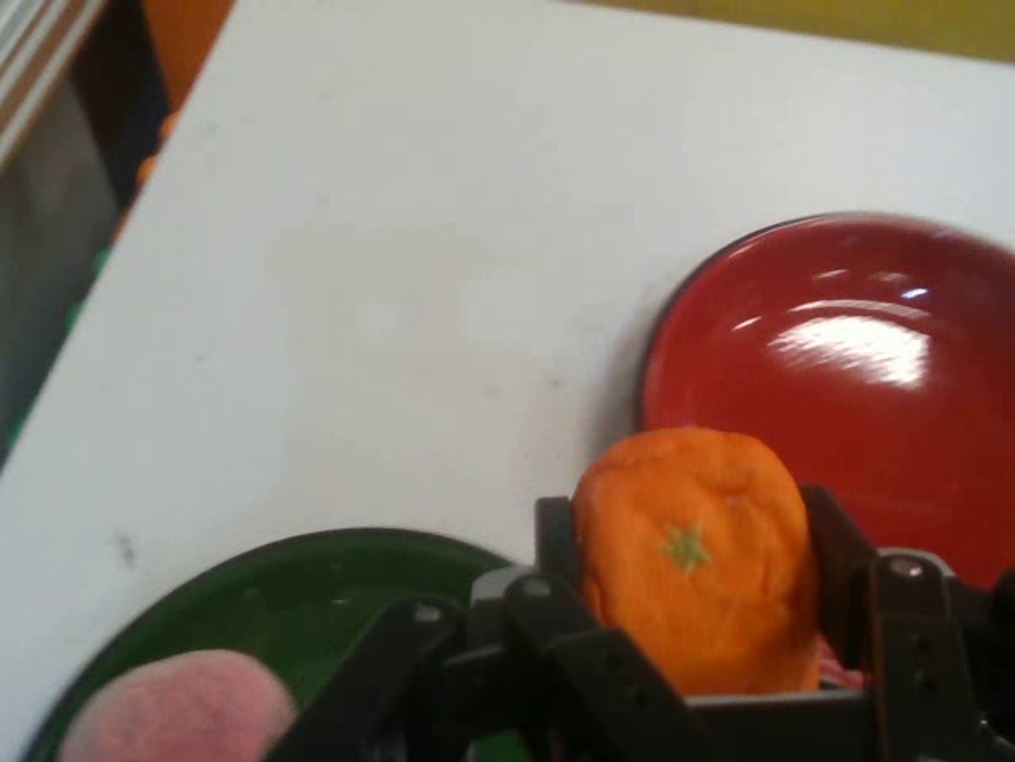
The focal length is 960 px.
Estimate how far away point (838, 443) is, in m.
0.435
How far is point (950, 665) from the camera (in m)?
0.109
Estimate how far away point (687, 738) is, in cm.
9.5
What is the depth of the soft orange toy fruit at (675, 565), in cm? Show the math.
Physical size ≈ 3.8 cm
Edges: (585, 575), (810, 552)
Size in the image = √((810 − 585)² + (575 − 552)²) = 226 px
Depth = focal length × physical size / size in the image = 960 × 3.8 / 226 = 16.1 cm
